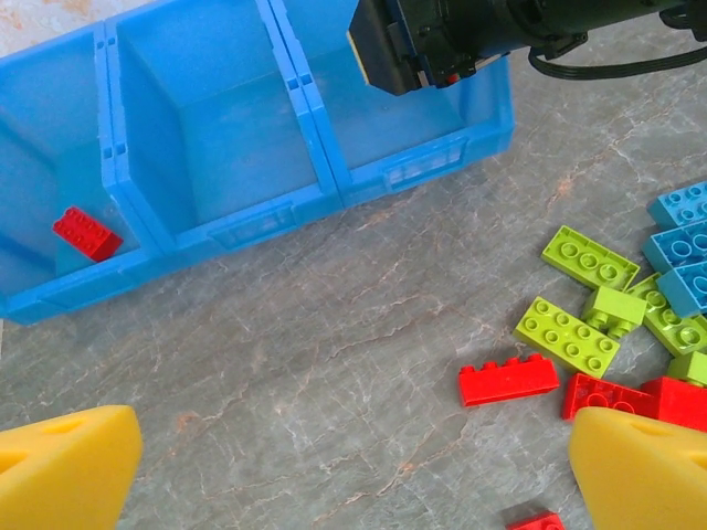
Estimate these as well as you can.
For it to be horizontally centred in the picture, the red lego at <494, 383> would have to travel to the left.
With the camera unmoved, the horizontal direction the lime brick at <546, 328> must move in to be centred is left.
